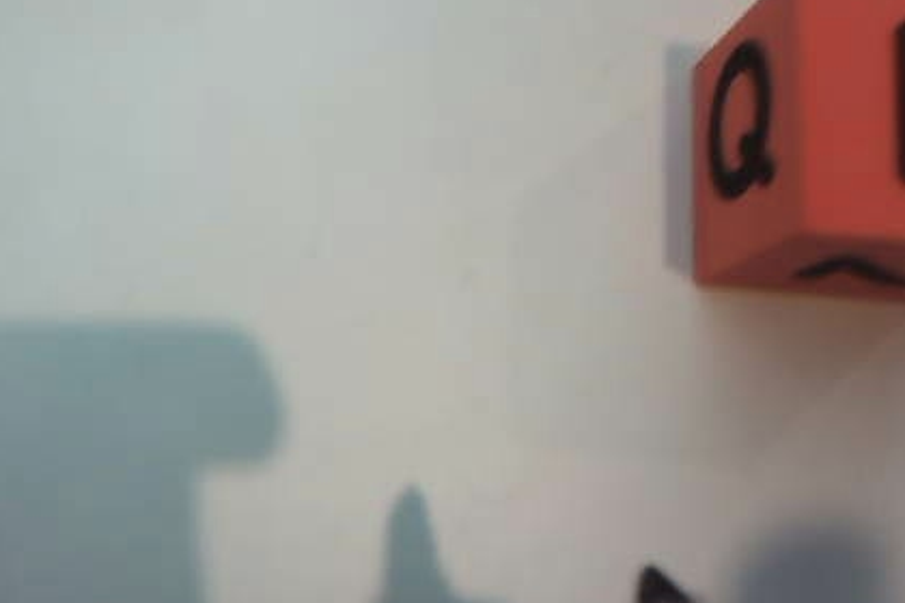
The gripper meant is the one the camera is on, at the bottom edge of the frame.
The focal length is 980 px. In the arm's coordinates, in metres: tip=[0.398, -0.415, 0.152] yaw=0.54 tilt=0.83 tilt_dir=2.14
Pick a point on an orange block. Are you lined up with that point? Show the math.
Orange block: pixel (852, 151)
Where the gripper would land if it went straight down: (312, 567)
Offset right in the image ~ 0.093 m
Offset up in the image ~ 0.071 m
Image right, in the arm's axes = (cos(yaw), sin(yaw)) = (cos(0.54), sin(0.54)) = (0.858, 0.514)
Image up, in the arm's axes = (-sin(yaw), cos(yaw)) = (-0.514, 0.858)
Move = offset right * image right + offset up * image up = 0.093 * (0.858, 0.514) + 0.071 * (-0.514, 0.858) = (0.043, 0.109) m
New position = tip + move = (0.398, -0.415) + (0.043, 0.109) = (0.441, -0.306) m
Distance to move = sqrt(0.043**2 + 0.109**2) = 0.117 m
Lined up (within 0.02 m)? 0.117 >= 0.02, so no
